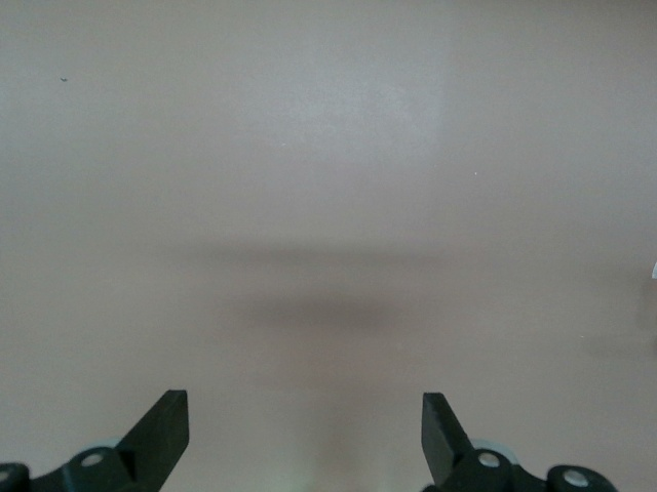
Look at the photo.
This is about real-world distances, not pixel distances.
The straight-line distance between the spot at (413, 424) and the spot at (430, 83) is five hundred twenty-two millimetres.
Comparing how far the spot at (228, 467) and the spot at (430, 83) are from the camera, the farther is the spot at (228, 467).
The camera sees the spot at (542, 276) at a depth of five hundred ninety-one millimetres.
The range from the camera to the spot at (38, 466) is six hundred sixty-six millimetres.
Going straight from the spot at (39, 287) to the spot at (228, 467) covers four hundred eighteen millimetres.
